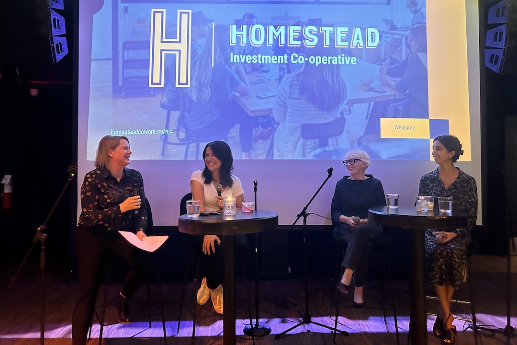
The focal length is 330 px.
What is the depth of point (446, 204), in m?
2.070
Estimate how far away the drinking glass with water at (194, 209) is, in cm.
201.4
